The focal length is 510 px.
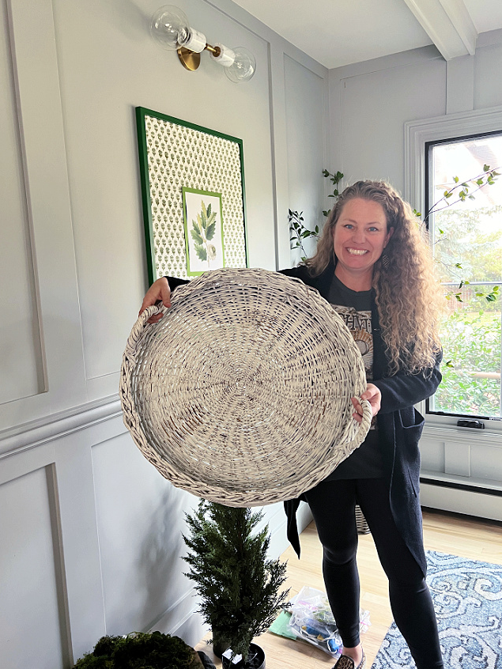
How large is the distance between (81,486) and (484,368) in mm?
2147

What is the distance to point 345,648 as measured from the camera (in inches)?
67.5

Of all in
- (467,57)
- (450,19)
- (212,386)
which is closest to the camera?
(212,386)

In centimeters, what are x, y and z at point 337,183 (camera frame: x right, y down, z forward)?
(50, -87, 293)

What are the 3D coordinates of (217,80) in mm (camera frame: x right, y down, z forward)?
(-133, -997, 1970)

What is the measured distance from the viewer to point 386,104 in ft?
9.00

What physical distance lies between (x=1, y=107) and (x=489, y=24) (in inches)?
88.2

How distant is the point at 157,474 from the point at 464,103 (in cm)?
229

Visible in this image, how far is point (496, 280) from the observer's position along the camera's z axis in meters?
2.61

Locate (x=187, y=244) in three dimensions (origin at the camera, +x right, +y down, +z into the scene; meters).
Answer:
(-0.23, -0.32, 1.82)

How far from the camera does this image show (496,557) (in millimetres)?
2329

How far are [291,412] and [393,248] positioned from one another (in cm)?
61

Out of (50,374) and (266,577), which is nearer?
(50,374)

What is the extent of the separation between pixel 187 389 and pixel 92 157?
758 mm

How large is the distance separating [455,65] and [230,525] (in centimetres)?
242

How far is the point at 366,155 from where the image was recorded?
2838mm

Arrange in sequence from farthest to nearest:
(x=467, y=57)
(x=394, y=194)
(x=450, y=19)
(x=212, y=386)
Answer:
1. (x=467, y=57)
2. (x=450, y=19)
3. (x=394, y=194)
4. (x=212, y=386)

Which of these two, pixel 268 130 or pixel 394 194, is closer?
pixel 394 194

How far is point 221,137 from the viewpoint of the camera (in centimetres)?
198

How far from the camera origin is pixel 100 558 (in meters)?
1.48

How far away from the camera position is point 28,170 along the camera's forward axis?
1.25 metres

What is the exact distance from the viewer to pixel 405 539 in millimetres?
1447

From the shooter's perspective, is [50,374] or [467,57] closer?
[50,374]
